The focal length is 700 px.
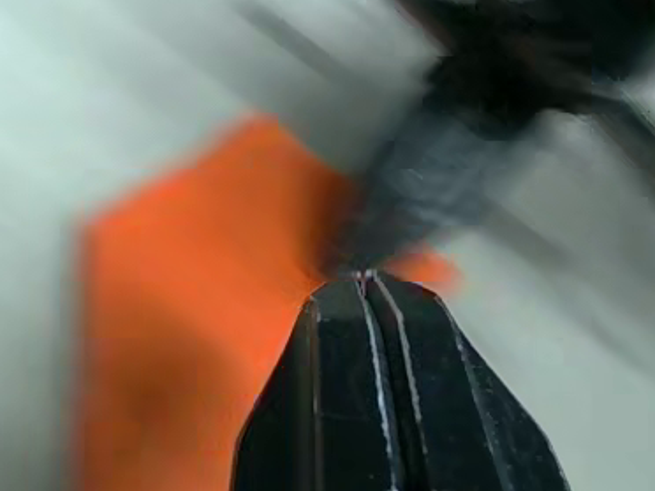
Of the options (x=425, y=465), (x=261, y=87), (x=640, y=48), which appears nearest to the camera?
(x=425, y=465)

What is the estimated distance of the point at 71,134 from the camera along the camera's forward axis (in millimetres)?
158

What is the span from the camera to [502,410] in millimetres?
68

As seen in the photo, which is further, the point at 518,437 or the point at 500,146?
the point at 500,146

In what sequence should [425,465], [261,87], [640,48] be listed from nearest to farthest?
[425,465]
[640,48]
[261,87]

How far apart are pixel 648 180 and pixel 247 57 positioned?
0.377ft

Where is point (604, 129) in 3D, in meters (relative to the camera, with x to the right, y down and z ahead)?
(0.073, -0.030, 0.183)

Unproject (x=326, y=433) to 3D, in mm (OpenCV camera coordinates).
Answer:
(0, 17, 63)

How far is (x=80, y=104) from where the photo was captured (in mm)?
164

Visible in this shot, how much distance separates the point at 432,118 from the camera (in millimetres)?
184

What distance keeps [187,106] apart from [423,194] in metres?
0.07

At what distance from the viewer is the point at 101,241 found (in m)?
0.15

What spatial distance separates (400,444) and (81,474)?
7.8 cm

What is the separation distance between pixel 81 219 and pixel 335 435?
0.11 meters

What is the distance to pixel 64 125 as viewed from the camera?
0.16 metres

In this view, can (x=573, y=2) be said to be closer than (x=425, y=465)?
No

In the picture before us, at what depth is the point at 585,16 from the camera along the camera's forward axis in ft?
0.49

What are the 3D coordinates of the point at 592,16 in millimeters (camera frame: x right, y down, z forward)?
(57, -49, 149)

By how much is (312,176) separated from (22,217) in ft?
0.26

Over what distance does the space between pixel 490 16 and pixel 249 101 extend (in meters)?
0.07

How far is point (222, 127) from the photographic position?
0.601 ft

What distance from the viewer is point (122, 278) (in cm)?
14.8

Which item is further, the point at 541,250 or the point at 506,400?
the point at 541,250
